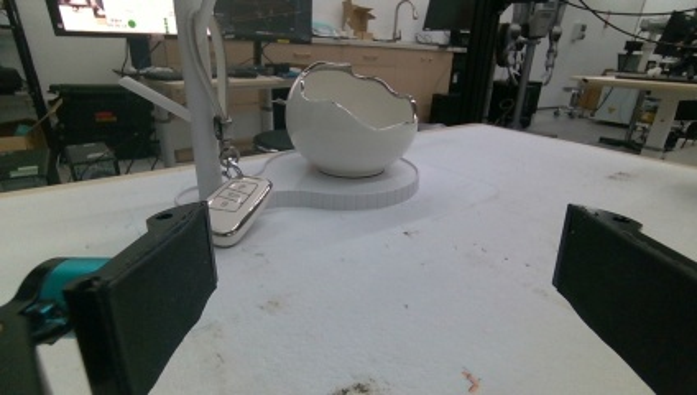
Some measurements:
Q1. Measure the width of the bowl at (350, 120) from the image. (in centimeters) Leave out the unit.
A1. 12.6

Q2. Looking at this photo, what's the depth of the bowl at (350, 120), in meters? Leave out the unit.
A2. 0.313

